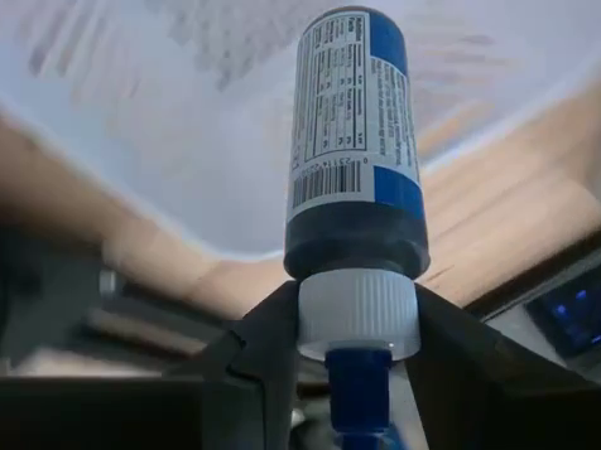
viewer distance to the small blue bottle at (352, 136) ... 10.0 cm
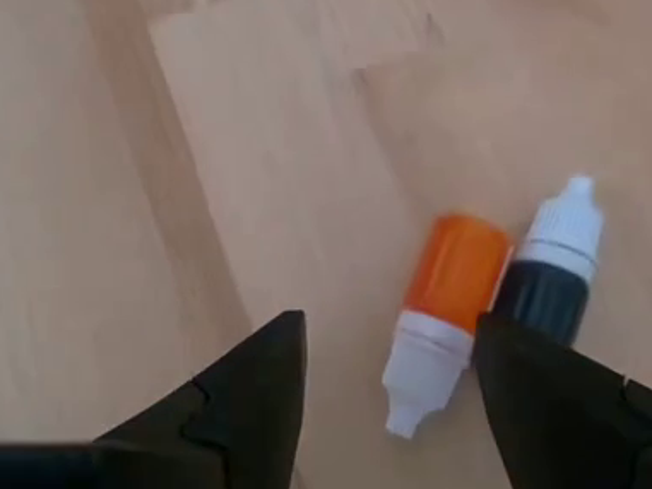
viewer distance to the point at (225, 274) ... 13.8 cm
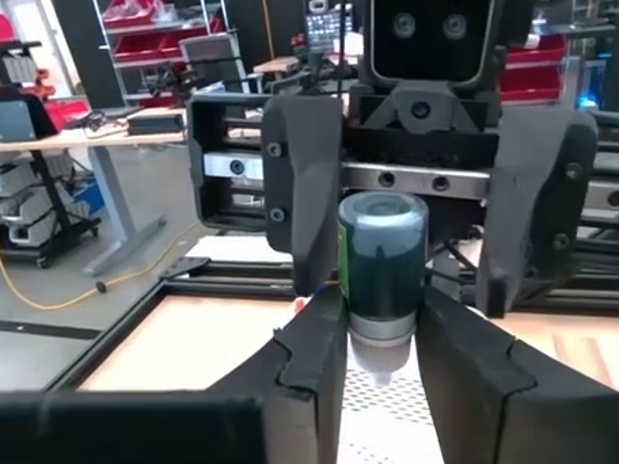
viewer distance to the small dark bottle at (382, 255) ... 8.9 cm
